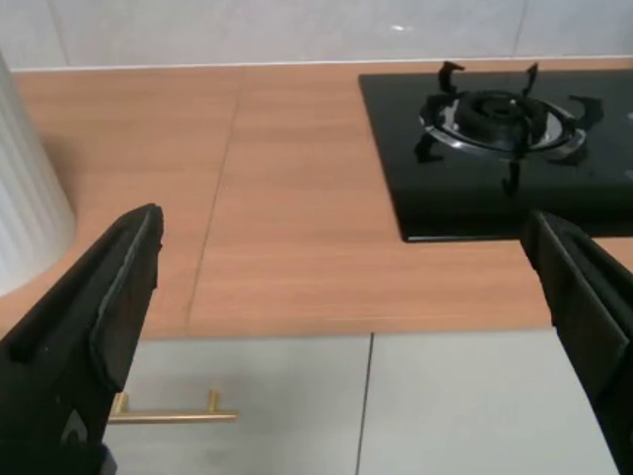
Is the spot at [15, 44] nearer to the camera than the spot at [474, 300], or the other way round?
spot at [474, 300]
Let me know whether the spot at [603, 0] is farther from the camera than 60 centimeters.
yes
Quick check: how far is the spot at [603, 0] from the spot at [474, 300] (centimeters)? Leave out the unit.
75.9
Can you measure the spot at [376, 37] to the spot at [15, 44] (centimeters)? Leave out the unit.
66.2
